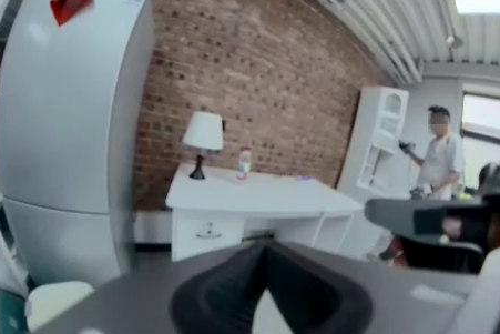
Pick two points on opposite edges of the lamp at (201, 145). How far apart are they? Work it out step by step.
Physical size ≈ 16.4 cm
Edge pixels: (189, 145), (222, 145)
Size in pixels = 222 - 189 = 33 px
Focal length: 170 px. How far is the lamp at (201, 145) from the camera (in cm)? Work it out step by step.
Distance = focal length × physical size / size in pixels = 170 × 16.4 / 33 = 84.5 cm
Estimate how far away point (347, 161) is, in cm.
187.3
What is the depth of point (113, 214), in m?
0.526
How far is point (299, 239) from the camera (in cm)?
112.3
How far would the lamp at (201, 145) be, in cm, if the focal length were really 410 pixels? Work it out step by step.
Distance = focal length × physical size / size in pixels = 410 × 16.4 / 33 = 203.8 cm
